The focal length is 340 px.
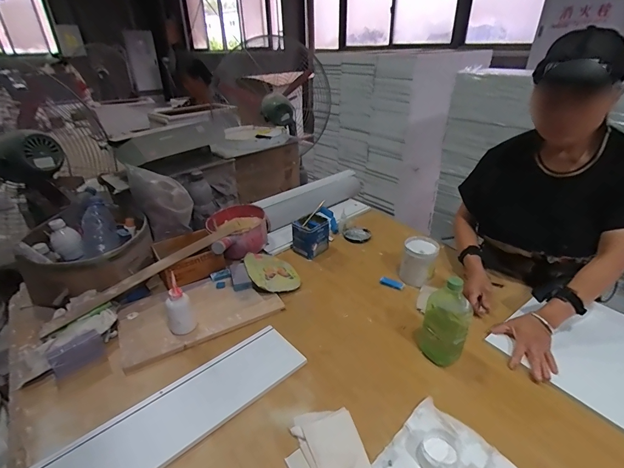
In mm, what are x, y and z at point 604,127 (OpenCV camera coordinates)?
(708, -257, 814)

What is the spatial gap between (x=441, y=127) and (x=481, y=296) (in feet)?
4.435

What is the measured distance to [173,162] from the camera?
44.46 inches

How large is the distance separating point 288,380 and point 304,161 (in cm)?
185.5

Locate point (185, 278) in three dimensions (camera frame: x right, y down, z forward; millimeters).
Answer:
(-382, 133, 1016)

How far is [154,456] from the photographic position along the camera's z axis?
0.648 metres

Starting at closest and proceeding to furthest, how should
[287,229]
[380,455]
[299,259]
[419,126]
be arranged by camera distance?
[380,455], [299,259], [287,229], [419,126]

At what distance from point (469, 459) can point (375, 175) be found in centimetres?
185.2

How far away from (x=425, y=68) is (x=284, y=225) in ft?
3.771

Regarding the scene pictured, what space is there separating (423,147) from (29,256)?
1.912 metres

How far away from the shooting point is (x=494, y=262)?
1.060 meters

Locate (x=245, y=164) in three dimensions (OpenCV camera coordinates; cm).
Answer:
(-26.9, -28.0, 135.9)

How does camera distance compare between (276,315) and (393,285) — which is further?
(393,285)

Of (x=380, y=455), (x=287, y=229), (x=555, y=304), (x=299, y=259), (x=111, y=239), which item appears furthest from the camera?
(x=287, y=229)

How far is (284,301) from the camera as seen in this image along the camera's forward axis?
965mm

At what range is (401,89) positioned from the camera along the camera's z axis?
6.013 ft

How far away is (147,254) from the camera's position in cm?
103.7

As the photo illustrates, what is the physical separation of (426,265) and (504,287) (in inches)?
10.09

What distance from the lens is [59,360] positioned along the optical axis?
73.1cm

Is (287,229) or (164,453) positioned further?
(287,229)

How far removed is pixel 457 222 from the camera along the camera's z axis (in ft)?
3.555

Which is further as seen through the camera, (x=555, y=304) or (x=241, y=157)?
(x=241, y=157)

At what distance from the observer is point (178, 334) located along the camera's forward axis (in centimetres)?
83.5
